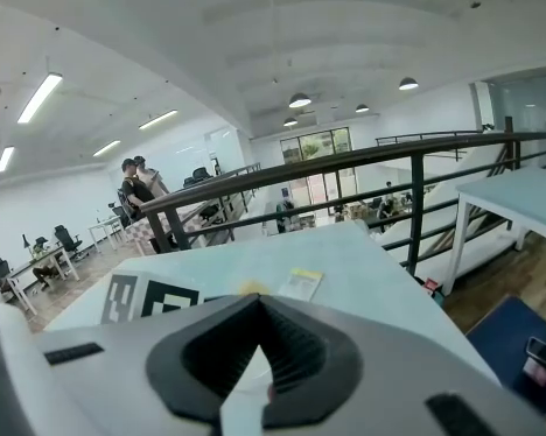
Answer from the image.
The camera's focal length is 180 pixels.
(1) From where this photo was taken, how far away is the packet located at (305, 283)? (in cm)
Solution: It's roughly 41.9cm from the lens.
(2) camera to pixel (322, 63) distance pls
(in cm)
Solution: Close to 351.3cm.
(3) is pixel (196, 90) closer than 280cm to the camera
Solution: Yes.
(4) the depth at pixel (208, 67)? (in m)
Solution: Around 1.977m.
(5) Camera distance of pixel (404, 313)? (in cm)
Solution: Maybe 26.9cm.
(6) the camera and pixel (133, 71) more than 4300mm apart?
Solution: No.
